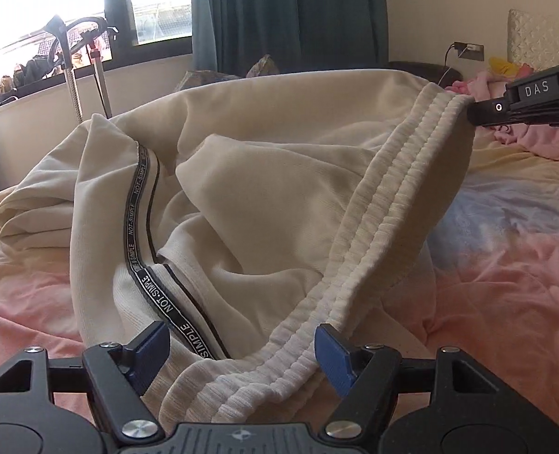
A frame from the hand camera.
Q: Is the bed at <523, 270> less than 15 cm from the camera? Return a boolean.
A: false
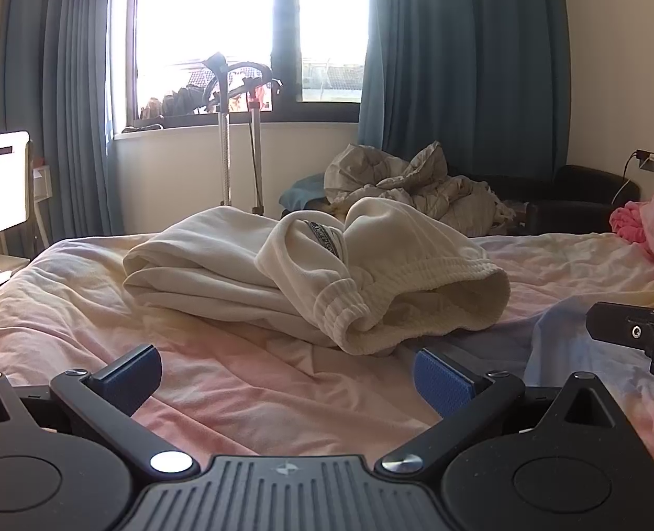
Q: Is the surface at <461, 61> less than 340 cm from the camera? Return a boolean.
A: true
